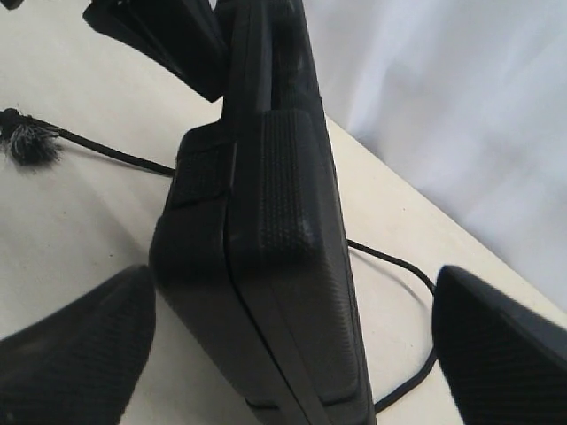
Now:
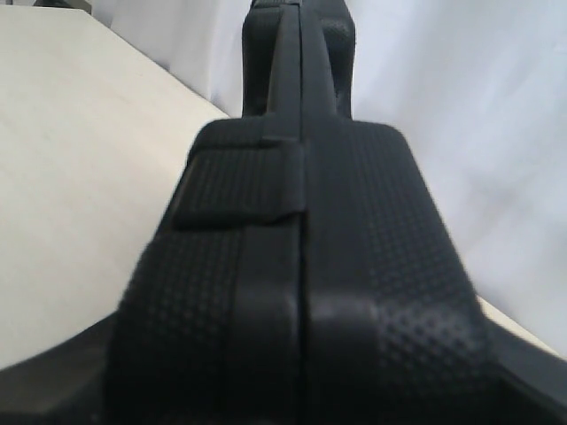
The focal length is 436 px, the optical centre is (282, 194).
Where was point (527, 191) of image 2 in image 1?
[533, 154]
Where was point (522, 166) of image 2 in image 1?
[530, 131]
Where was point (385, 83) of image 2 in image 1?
[415, 48]
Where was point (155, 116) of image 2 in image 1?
hidden
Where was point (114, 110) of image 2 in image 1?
hidden
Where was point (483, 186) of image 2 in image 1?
[494, 147]
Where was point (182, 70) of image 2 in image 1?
hidden
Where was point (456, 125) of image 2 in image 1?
[476, 90]
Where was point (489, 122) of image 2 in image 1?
[505, 90]
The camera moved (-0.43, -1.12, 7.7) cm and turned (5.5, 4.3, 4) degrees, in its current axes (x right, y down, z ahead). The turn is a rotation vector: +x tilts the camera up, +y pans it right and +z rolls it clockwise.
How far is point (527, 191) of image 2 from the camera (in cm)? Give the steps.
In image 1: (533, 154)
Lens distortion: small
Without the rotation = (533, 154) rotated by (-5.5, -4.3, -4) degrees = (488, 181)
Disparity in x = 488 - 527 = -39 px
Pixels from centre = 488 - 282 = 206 px
Depth = (focal length × move right - pixels from centre × move ahead) / disparity = (436 × (-0.43) - 206 × 7.7) / (-39) = (-187.48 - 1586.2) / (-39) = -1773.68 / (-39) = 45.5 cm
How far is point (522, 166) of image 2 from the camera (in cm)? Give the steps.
In image 1: (530, 131)
Lens distortion: small
Without the rotation = (530, 131) rotated by (-5.5, -4.3, -4) degrees = (483, 160)
Disparity in x = 483 - 522 = -39 px
Pixels from centre = 483 - 282 = 201 px
Depth = (focal length × move right - pixels from centre × move ahead) / disparity = (436 × (-0.43) - 201 × 7.7) / (-39) = (-187.48 - 1547.7) / (-39) = -1735.18 / (-39) = 44.5 cm
